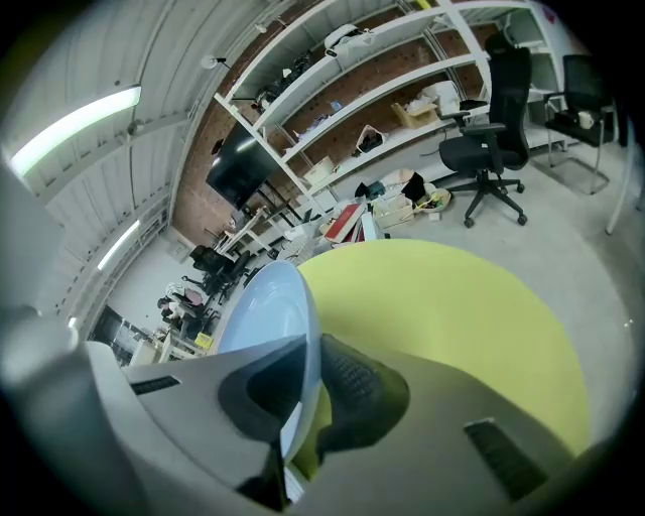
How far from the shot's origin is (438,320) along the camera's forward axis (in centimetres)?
11.9

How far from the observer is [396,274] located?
0.606ft

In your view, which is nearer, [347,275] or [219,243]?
[347,275]

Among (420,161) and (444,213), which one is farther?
(420,161)

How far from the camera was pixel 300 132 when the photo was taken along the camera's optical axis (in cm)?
151.6

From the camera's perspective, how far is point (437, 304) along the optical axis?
0.421 feet

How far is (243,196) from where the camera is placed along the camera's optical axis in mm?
1922

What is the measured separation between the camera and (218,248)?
3.015 metres

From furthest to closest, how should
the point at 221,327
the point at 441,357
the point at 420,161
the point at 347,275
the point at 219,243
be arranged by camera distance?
the point at 219,243, the point at 221,327, the point at 420,161, the point at 347,275, the point at 441,357

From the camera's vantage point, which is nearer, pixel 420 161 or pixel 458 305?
pixel 458 305

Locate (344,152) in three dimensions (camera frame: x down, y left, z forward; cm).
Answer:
(-131.3, -30.1, 160.5)

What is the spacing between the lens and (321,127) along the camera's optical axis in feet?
3.270

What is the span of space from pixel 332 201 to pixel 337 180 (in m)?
0.300

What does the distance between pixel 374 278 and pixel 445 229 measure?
3.645 feet

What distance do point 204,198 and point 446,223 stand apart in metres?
3.932

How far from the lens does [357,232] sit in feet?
2.886

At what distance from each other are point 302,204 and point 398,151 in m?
1.539

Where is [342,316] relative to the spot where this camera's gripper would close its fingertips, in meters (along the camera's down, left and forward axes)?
(0.023, -0.038, 0.091)

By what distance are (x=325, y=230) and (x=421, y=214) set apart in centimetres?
88.8

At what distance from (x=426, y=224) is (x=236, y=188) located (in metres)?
2.263

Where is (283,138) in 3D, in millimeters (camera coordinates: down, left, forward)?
(-1526, 444, 1570)

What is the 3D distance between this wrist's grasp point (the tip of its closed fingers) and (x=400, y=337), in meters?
0.098

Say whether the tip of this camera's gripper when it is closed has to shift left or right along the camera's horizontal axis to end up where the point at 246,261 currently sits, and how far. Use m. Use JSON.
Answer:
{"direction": "left", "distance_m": 1.137}

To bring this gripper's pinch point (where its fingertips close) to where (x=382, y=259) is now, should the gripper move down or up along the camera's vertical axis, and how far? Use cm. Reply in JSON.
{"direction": "up", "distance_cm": 5.5}

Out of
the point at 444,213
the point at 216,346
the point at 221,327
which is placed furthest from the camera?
the point at 221,327

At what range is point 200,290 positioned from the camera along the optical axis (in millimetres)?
3838

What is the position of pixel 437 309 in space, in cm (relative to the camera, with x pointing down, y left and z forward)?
(4.9, -11.9, 12.6)
